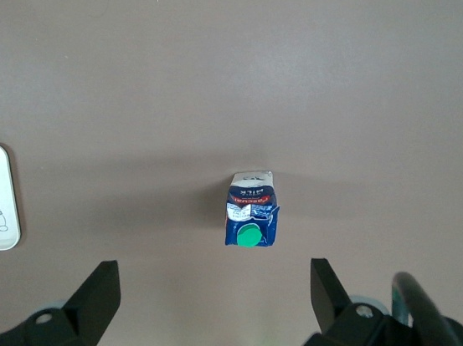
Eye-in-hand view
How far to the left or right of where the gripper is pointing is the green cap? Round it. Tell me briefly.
Looks like 0.03 m to the right.
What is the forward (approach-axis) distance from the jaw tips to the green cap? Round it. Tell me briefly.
0.28 m forward.
